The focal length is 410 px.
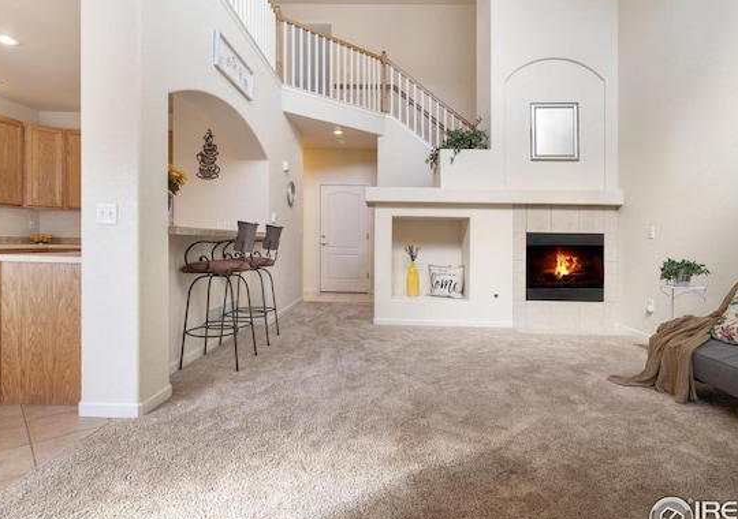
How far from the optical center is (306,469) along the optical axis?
1.77m

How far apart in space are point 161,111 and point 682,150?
176 inches

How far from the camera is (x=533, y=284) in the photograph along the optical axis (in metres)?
5.13

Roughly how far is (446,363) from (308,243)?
549cm

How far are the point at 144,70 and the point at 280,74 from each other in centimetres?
352

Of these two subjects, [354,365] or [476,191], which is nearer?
[354,365]

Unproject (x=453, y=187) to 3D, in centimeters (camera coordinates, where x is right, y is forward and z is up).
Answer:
(108, 524, 90)

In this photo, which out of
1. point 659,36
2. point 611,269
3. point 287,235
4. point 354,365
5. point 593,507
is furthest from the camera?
point 287,235

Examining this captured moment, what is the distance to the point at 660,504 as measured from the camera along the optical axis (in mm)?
1477

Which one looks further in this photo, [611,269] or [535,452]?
[611,269]

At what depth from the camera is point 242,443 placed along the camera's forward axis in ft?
6.63

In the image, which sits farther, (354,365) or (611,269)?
(611,269)

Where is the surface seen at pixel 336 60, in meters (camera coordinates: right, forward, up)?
(-0.50, 6.68, 3.15)

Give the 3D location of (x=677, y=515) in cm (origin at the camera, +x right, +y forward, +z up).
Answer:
(112, 142, -93)

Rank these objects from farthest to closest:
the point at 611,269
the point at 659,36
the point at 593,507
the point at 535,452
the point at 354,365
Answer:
the point at 611,269
the point at 659,36
the point at 354,365
the point at 535,452
the point at 593,507

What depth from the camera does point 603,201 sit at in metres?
4.91

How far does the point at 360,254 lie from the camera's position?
832cm

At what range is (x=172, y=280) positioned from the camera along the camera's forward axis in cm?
326

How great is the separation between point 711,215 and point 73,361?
498cm

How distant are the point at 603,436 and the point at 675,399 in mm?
920

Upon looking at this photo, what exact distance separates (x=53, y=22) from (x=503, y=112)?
4.82 meters

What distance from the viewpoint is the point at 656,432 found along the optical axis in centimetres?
212

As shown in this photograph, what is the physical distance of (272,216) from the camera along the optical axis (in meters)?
5.22
